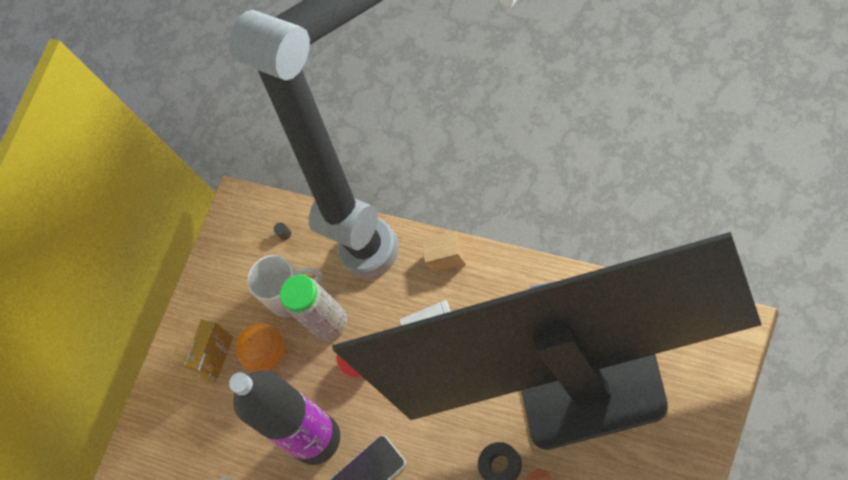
Question: How far are point (565, 264) and the jar near (313, 307) from each other? [m] A rough figure will do.
Answer: Roughly 0.4m

Question: Estimate the camera's range to point (575, 302). [m] A rough figure will do.
Answer: Roughly 2.1m

Question: Camera distance of the monitor near (566, 343)? [m] A rough figure will do.
Answer: Roughly 2.2m

